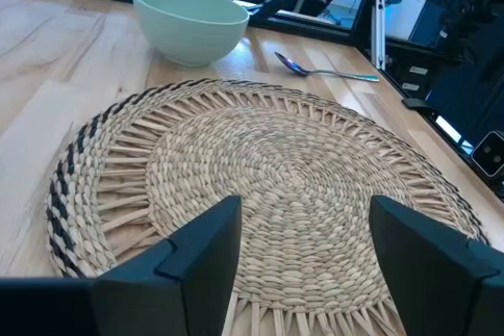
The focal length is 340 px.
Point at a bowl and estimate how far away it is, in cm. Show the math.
Location: (185, 22)
Endpoints: (135, 11), (238, 41)
Apparent span = √((238 − 135)² + (41 − 11)²) = 107 px
Physical span ≈ 13.4 cm
Depth = focal length × physical span ÷ apparent span = 340 × 13.4 ÷ 107 = 42.6 cm
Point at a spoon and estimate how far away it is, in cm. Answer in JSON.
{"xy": [287, 61], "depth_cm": 55.7}
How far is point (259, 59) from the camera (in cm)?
57.2
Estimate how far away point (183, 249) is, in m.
0.07
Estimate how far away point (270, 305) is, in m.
0.22
